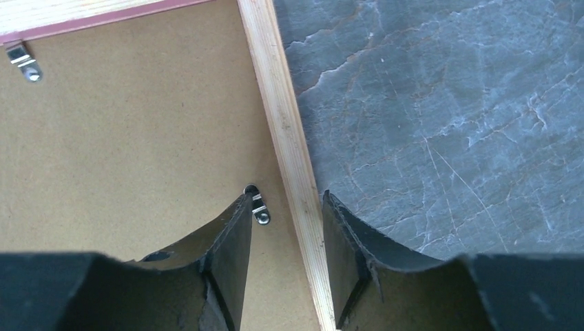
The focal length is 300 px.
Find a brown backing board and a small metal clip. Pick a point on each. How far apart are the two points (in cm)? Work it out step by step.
Brown backing board: pixel (136, 146), depth: about 14.5 cm
Small metal clip: pixel (260, 212), depth: about 15.7 cm
Difference in the image plane: about 6.8 cm
Depth difference = 15.7 - 14.5 = 1.2 cm
Total distance = sqrt(difference in the image plane^2 + depth difference^2) = sqrt(6.8^2 + 1.2^2) = 6.9 cm
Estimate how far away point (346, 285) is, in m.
0.08
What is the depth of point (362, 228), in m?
0.10
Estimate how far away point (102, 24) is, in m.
0.14
